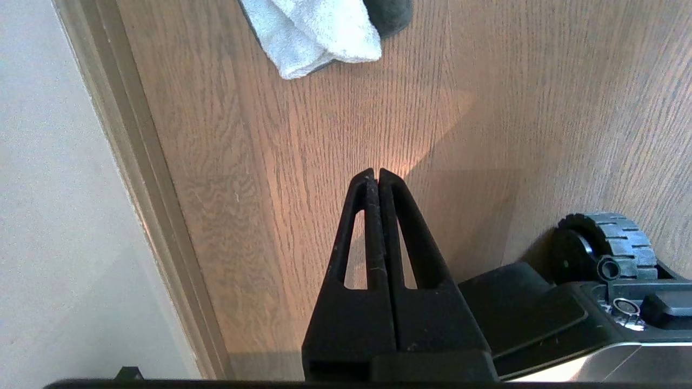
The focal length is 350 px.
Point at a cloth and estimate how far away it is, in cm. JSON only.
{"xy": [311, 31], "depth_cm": 35.0}
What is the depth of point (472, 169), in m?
0.499
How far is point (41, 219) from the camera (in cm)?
31.2
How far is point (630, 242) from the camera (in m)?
0.431
